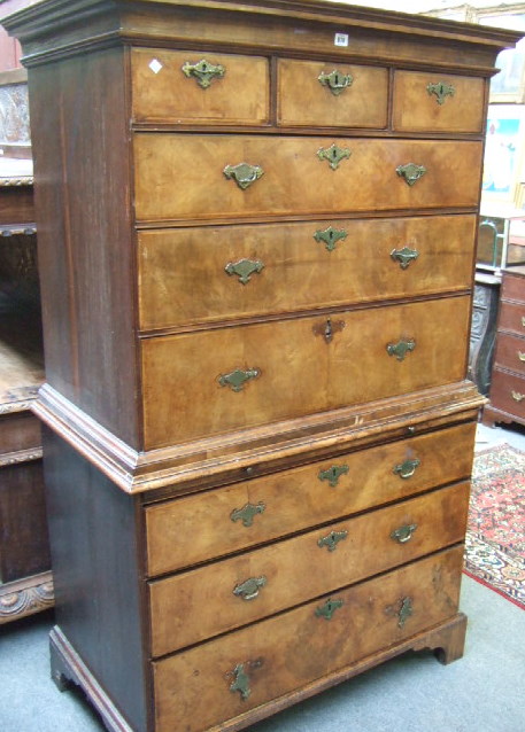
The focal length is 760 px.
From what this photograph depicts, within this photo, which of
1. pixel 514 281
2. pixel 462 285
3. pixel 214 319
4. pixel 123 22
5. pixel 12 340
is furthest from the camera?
pixel 514 281

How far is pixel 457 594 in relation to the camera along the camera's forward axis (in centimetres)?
234

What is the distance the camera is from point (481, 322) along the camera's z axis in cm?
426

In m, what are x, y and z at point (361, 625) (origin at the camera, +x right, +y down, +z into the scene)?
(0.27, 0.72, 2.12)

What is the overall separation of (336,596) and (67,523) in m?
0.74

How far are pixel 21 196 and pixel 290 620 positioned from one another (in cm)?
140

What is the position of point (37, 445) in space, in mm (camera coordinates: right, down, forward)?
(-678, 241, 2301)

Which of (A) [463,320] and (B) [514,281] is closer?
(A) [463,320]

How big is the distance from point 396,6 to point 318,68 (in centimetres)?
333

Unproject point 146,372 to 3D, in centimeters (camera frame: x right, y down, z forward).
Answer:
(-24, 1, 158)

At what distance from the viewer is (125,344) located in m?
1.59

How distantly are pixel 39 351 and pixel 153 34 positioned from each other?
1.50 meters

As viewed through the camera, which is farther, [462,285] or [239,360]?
[462,285]

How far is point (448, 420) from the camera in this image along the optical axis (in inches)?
83.0

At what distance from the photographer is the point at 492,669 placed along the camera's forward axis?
2.34 metres

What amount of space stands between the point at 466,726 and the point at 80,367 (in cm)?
143

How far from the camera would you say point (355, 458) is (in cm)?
196

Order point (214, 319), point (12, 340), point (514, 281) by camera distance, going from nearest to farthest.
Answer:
point (214, 319)
point (12, 340)
point (514, 281)

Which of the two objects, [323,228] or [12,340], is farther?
[12,340]

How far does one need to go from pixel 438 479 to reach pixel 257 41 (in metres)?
1.27

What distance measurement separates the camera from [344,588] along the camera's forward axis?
205 centimetres

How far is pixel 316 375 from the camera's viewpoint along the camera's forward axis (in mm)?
1835

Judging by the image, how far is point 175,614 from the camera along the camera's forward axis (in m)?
1.74
